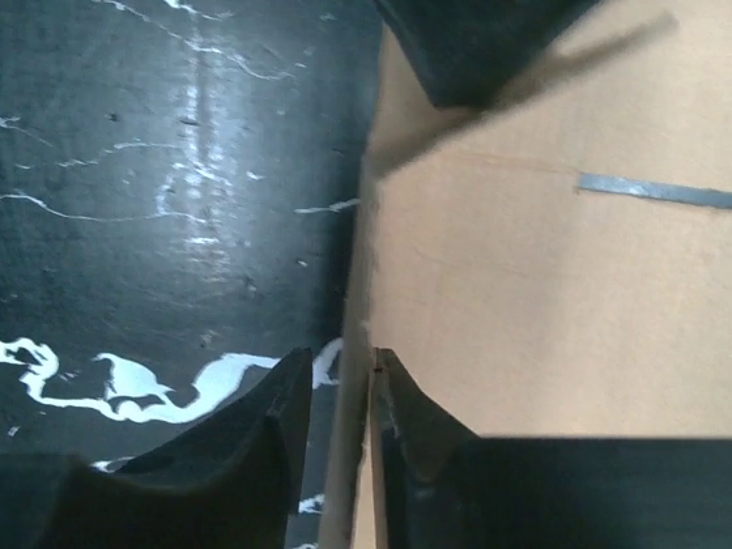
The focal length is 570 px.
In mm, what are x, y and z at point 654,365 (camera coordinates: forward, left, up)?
(177, -91, -29)

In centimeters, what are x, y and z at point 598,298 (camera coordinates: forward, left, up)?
(17.0, -7.0, -0.7)

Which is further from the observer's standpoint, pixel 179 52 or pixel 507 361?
pixel 507 361

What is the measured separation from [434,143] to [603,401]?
9.9 cm

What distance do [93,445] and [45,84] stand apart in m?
0.110

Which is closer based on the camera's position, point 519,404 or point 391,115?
point 391,115

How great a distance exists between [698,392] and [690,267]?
0.141ft

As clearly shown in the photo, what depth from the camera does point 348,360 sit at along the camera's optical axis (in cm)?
17.4

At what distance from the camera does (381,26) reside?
0.151 m

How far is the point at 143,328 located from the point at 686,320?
0.167 metres

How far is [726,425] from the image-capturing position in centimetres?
18.4

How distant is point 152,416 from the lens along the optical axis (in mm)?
179

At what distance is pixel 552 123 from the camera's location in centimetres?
15.6

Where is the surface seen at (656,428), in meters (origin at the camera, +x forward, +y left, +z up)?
(0.183, -0.095, -0.050)

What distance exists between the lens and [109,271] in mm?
166

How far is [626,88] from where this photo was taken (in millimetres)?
154

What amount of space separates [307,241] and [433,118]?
0.049 m

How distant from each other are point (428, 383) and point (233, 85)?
0.103 metres

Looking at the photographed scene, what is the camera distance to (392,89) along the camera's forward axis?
0.154 metres

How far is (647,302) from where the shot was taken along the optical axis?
17.1cm
